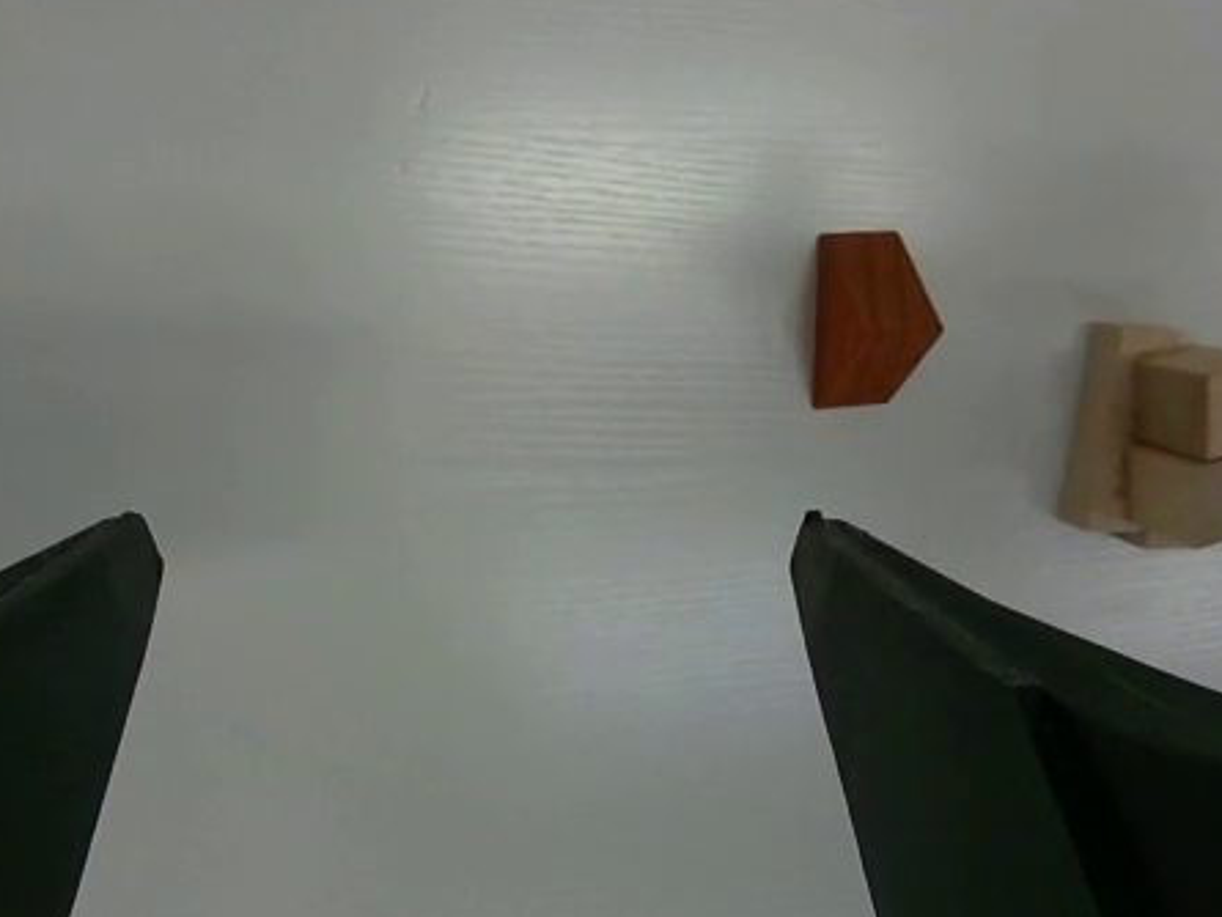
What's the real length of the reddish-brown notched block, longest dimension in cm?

5.5 centimetres

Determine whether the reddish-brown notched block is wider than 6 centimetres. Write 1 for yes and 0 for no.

0

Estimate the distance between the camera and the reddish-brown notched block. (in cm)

33.2 centimetres

